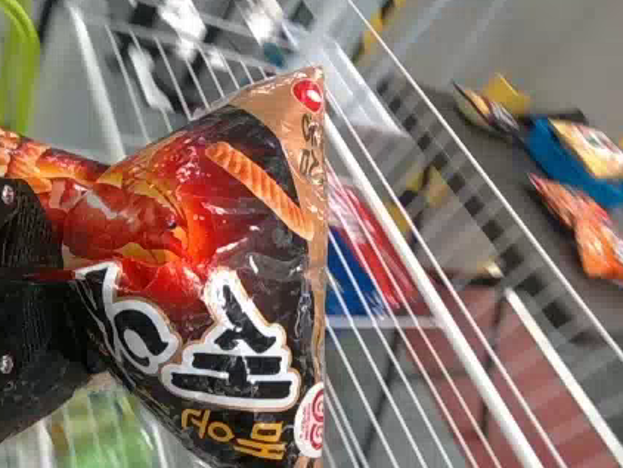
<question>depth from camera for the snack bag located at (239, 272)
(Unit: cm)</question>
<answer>It's about 16.3 centimetres away.</answer>
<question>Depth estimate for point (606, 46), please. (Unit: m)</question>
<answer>1.832 metres from the camera.</answer>
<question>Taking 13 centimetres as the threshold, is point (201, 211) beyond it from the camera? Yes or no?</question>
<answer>yes</answer>
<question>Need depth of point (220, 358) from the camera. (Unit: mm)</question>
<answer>About 156 millimetres from the camera.</answer>
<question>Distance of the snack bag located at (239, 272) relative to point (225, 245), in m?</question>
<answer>Straight line: 0.009 metres.</answer>
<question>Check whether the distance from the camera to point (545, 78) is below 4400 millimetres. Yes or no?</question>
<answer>yes</answer>
